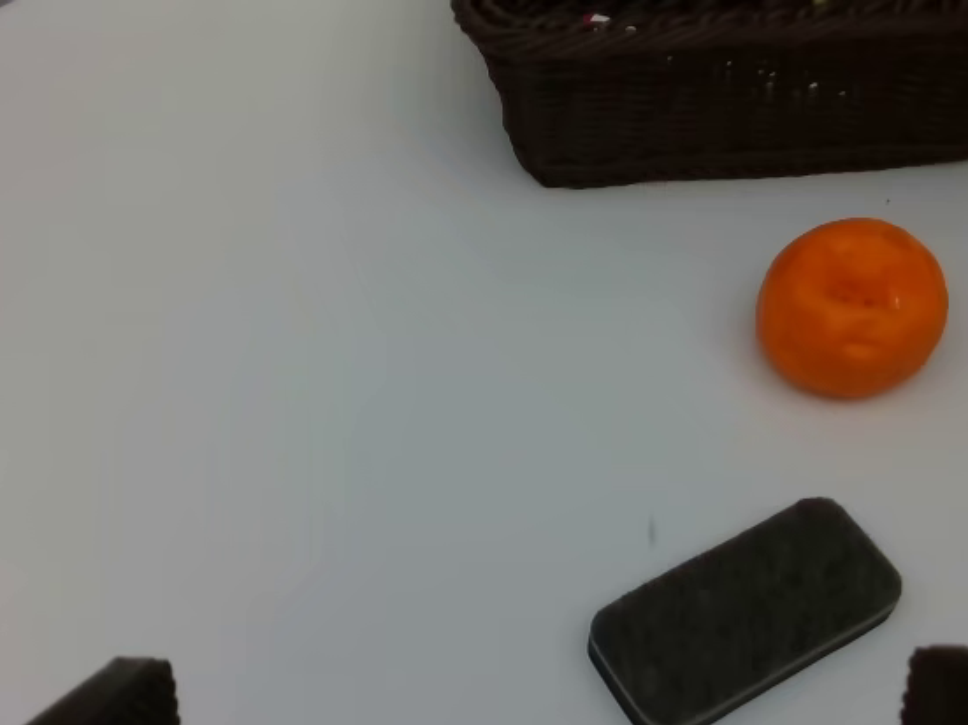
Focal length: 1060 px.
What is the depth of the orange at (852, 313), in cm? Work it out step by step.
Real size ≈ 7.3 cm
Opposite edges: (852, 220), (852, 397)
Size in pixels = 397 - 220 = 177 px
Distance from the camera = focal length × real size / size in pixels = 1060 × 7.3 / 177 = 43.7 cm
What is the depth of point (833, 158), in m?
0.52
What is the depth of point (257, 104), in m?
0.56
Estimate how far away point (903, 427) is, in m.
0.44
